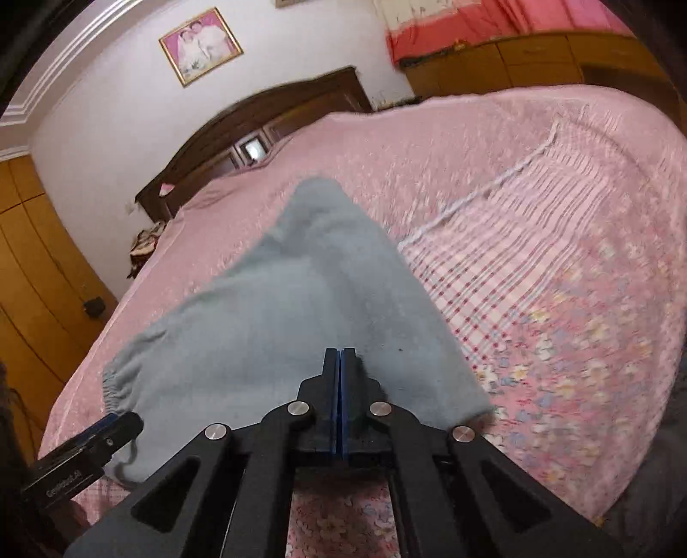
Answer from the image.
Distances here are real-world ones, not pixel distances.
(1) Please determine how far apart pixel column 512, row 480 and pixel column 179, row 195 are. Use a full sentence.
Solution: Pixel column 179, row 195 lies at a distance from pixel column 512, row 480 of about 2.482 meters.
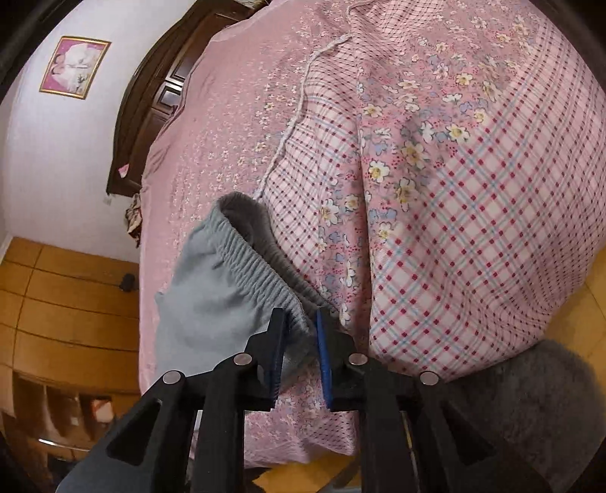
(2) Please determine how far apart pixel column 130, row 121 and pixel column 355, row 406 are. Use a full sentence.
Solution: Pixel column 355, row 406 lies at a distance from pixel column 130, row 121 of about 2.604 meters.
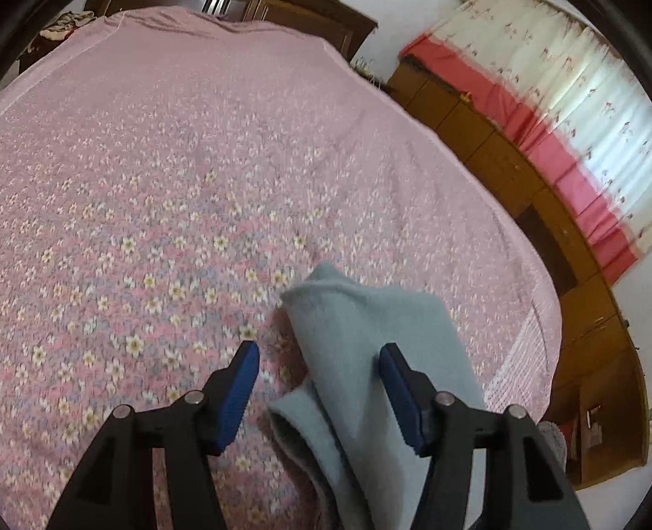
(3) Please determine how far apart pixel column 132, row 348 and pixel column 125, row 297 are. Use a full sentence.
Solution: Pixel column 125, row 297 lies at a distance from pixel column 132, row 348 of about 0.041 meters.
